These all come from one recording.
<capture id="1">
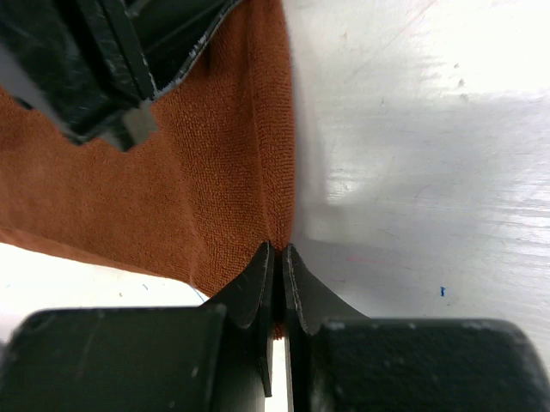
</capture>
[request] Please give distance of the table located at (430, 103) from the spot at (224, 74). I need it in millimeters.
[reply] It's about 87mm.
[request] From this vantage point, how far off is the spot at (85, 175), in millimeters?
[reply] That's 206mm.
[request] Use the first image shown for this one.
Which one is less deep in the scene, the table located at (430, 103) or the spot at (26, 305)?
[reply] The table located at (430, 103), it seems.
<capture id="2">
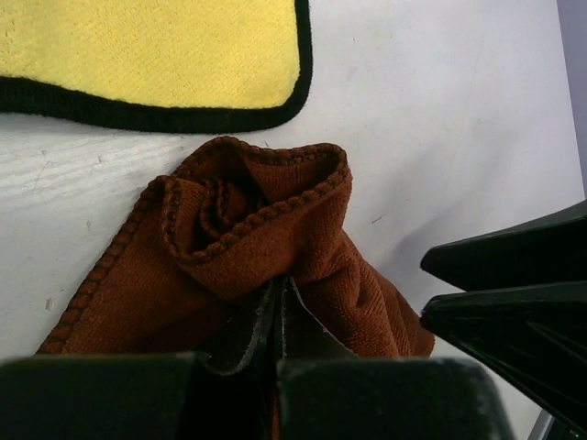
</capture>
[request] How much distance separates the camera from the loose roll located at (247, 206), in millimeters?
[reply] Roughly 137mm.
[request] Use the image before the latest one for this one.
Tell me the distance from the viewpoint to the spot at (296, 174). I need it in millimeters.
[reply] Estimated at 149mm.
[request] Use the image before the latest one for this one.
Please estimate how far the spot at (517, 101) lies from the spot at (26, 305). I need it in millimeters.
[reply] Somewhere around 409mm.
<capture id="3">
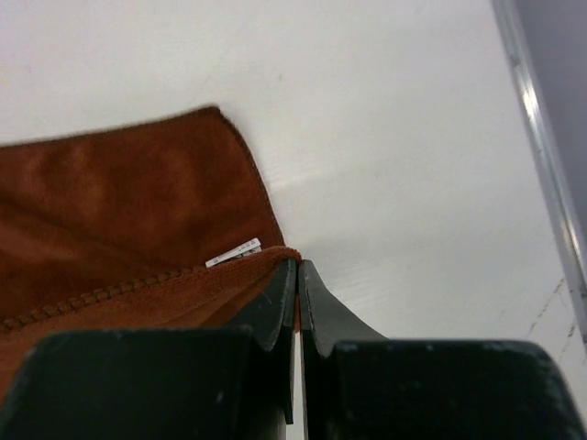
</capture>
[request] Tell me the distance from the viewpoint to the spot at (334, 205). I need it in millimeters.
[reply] I'd estimate 257mm.
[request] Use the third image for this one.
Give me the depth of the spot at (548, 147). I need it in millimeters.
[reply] Roughly 304mm.
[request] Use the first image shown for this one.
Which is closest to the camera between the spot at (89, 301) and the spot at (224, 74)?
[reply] The spot at (224, 74), I think.
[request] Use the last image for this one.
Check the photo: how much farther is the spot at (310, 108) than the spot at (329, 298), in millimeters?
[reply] About 155mm.
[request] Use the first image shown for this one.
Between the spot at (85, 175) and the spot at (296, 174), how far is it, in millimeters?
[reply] I'd say 140mm.
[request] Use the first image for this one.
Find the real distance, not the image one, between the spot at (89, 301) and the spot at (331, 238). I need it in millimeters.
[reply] Roughly 214mm in a straight line.
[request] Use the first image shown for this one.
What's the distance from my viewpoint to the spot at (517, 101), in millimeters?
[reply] 105mm from the camera.
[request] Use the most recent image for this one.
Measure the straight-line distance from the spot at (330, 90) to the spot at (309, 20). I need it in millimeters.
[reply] Looks like 53mm.
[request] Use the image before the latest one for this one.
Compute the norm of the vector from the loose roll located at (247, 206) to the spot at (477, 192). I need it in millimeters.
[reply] approx 221mm
